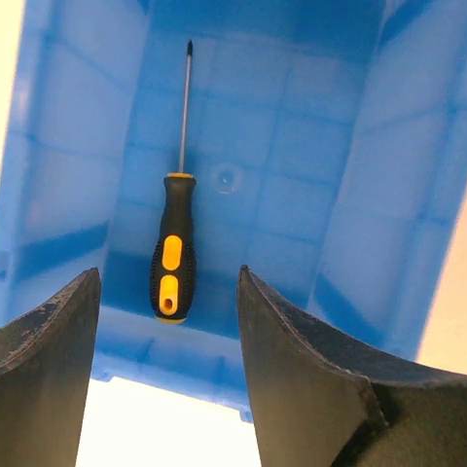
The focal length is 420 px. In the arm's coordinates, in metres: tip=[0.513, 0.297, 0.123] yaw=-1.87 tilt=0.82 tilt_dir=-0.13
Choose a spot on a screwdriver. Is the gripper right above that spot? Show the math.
Screwdriver: at (172, 260)
Where the gripper would land: (197, 250)
Error right in the image ~ -0.012 m
Error up in the image ~ -0.005 m
Image right, in the arm's axes = (cos(yaw), sin(yaw)) = (cos(-1.87), sin(-1.87)) = (-0.295, -0.956)
Image up, in the arm's axes = (-sin(yaw), cos(yaw)) = (0.956, -0.295)
Move = error right * image right + error up * image up = -0.012 * (-0.295, -0.956) + (-0.005) * (0.956, -0.295) = (-0.001, 0.013) m
Goal = tip + move = (0.513, 0.297) + (-0.001, 0.013) = (0.512, 0.310) m
Distance to move = sqrt((-0.001)**2 + 0.013**2) = 0.013 m
Lined up (within 0.02 m)? 0.013 < 0.02, so yes
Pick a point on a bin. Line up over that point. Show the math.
Bin: at (344, 87)
Where the gripper would land: (197, 250)
Error right in the image ~ 0.079 m
Error up in the image ~ 0.090 m
Image right, in the arm's axes = (cos(yaw), sin(yaw)) = (cos(-1.87), sin(-1.87)) = (-0.295, -0.956)
Image up, in the arm's axes = (-sin(yaw), cos(yaw)) = (0.956, -0.295)
Move = error right * image right + error up * image up = 0.079 * (-0.295, -0.956) + 0.090 * (0.956, -0.295) = (0.063, -0.102) m
Goal = tip + move = (0.513, 0.297) + (0.063, -0.102) = (0.576, 0.195) m
Distance to move = sqrt(0.063**2 + (-0.102)**2) = 0.120 m
Already lined up (within 0.02 m)? 0.120 >= 0.02, so no
